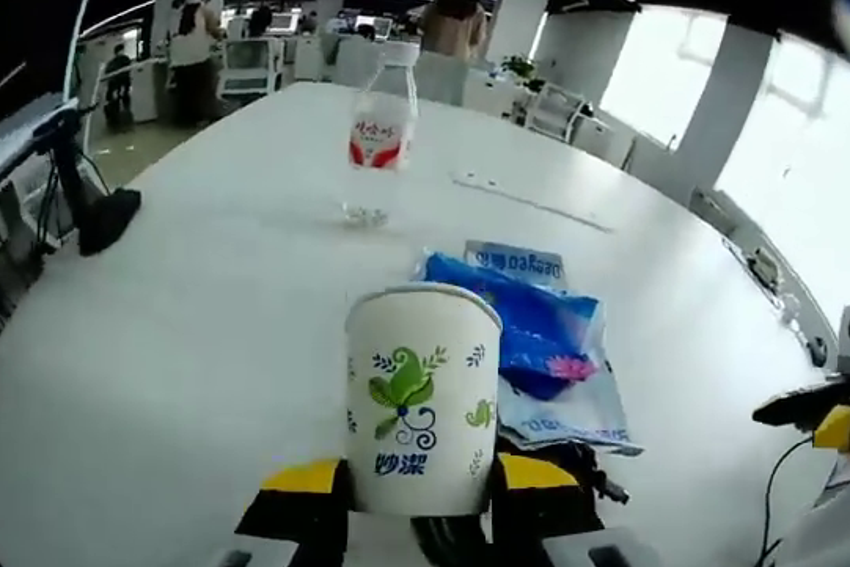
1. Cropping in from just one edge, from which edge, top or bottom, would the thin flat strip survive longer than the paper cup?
bottom
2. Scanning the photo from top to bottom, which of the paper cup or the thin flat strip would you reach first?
the thin flat strip
